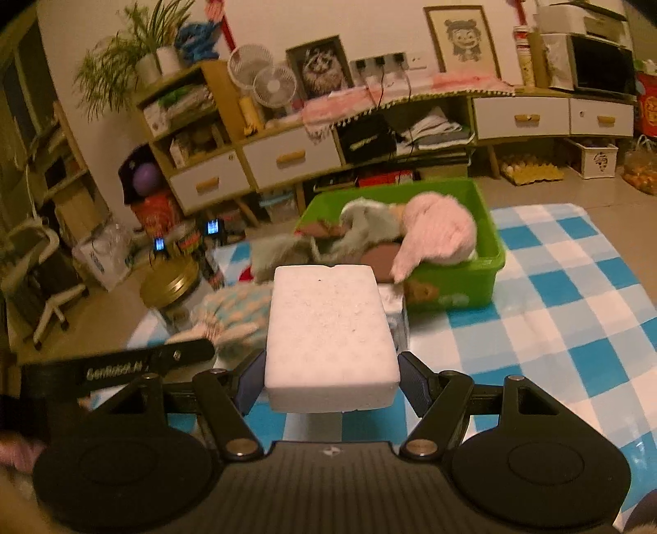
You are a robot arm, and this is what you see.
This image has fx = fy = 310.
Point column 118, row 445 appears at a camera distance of 45 mm.
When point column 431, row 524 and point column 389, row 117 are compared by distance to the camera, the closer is point column 431, row 524.
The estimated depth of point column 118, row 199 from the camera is 1516 mm.
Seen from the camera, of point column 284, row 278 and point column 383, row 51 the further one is point column 383, row 51.
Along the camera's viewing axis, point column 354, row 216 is 318 mm out.
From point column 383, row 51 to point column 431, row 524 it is 1456 mm.
